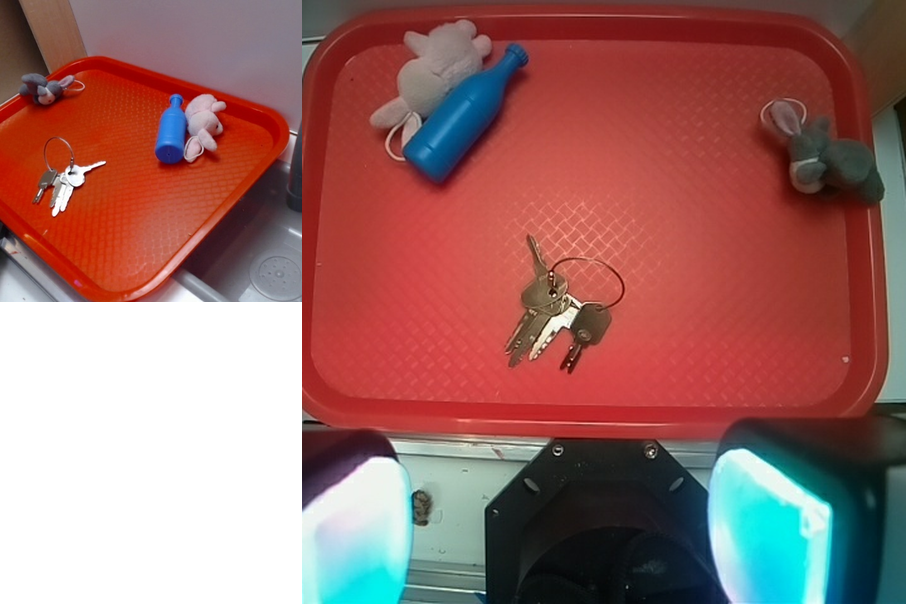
Q1. Is the silver keys at (559, 316) nearer than 43 centimetres to the camera or not? Yes or no?
A1. Yes.

Q2. How far back from the lens is the point at (323, 375)? A rough figure will do.
A2. Roughly 27 centimetres from the viewpoint.

Q3. Is it more than 10 centimetres from the camera to the tray at (352, 376)? Yes or no?
A3. Yes.

Q4. How far away from the viewer does the point at (366, 126) sit? A rough figure will do.
A4. 29 centimetres, roughly.

Q5. Need depth of the point at (505, 510) from the camera. A rough figure will do.
A5. Estimated at 26 centimetres.

Q6. Tell me the distance from the viewpoint to the point at (855, 102). A rough figure will do.
A6. I'd say 32 centimetres.

